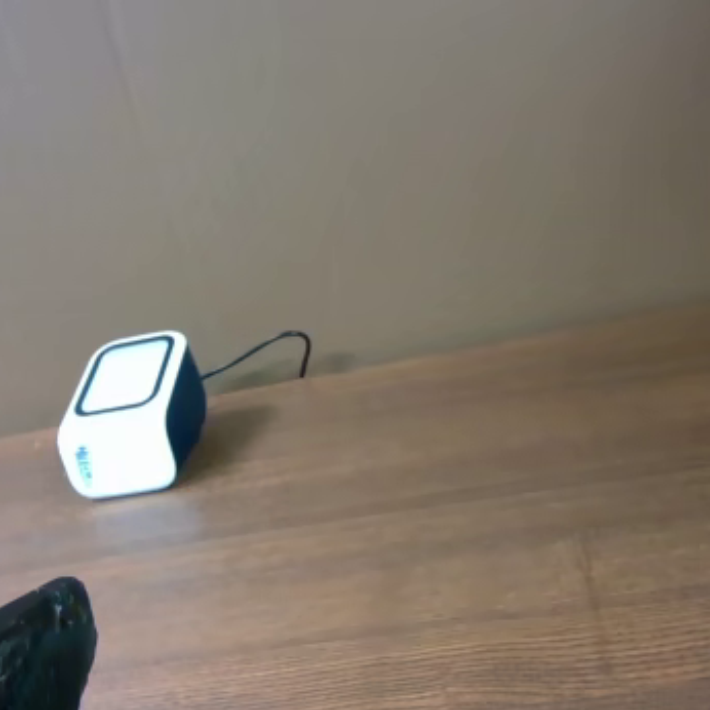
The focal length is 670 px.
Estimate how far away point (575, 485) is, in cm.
41.5
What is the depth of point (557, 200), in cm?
58.0
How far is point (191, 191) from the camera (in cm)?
57.6
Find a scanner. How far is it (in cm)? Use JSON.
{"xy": [132, 417], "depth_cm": 49.7}
